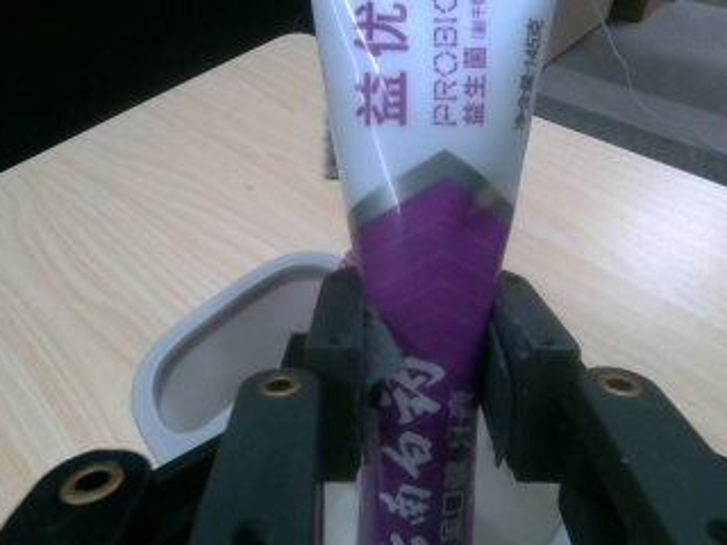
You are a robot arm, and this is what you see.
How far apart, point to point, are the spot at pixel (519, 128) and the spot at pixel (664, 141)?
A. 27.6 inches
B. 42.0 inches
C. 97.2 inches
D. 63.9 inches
D
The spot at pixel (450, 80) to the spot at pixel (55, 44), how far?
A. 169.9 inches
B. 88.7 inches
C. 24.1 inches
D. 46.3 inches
C
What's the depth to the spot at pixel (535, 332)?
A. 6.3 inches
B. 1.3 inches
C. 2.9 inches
C
